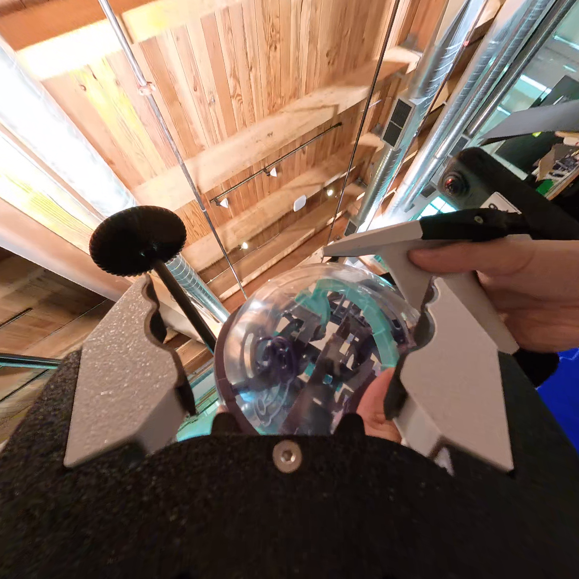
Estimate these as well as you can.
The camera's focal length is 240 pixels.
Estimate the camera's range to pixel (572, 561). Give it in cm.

4.1 centimetres

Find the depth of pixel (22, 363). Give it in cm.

266.1 centimetres

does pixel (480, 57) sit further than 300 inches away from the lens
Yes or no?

No

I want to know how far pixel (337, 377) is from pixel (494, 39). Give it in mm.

6526 millimetres

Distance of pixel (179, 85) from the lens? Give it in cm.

209.9 centimetres

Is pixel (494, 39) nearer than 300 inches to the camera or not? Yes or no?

Yes

